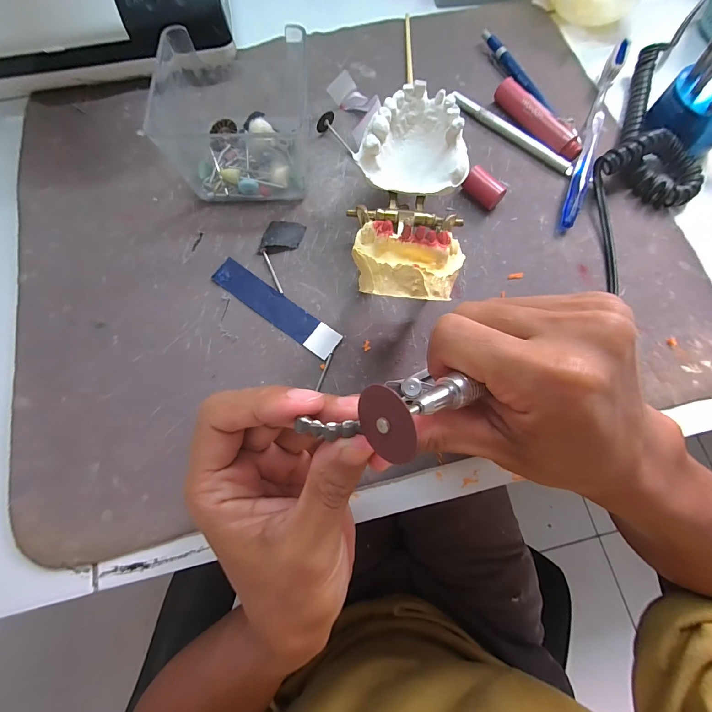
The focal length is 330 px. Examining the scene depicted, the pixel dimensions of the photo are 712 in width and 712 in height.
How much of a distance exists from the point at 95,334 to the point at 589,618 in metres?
1.132

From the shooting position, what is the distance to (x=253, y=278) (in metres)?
0.237

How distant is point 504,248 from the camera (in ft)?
0.811

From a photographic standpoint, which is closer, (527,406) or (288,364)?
(527,406)

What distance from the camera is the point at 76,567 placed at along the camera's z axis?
18.9 cm

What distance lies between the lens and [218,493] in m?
0.136

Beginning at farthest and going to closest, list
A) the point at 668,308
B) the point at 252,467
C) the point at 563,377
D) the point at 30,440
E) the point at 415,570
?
the point at 415,570 → the point at 668,308 → the point at 30,440 → the point at 252,467 → the point at 563,377

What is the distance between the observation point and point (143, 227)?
250mm

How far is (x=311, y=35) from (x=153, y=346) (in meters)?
0.316

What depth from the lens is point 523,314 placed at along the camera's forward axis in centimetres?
13.1

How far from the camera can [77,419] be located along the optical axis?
0.688 ft

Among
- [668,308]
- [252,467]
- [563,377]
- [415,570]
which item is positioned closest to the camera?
[563,377]

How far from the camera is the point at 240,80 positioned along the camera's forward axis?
282 mm

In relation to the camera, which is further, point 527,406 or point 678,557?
point 678,557

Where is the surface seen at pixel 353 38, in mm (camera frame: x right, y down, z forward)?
(-2, -296, 307)

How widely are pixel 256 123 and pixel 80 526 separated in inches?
11.68

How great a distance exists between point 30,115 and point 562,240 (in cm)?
43.8

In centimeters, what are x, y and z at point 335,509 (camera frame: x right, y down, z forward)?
(-0.8, 5.9, 12.6)

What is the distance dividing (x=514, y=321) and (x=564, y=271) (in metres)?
0.151

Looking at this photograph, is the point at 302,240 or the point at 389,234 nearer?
the point at 389,234

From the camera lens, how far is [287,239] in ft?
0.798

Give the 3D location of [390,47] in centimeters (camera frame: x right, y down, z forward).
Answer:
(3.1, -28.3, 30.3)

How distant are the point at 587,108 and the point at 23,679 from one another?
2.861 ft
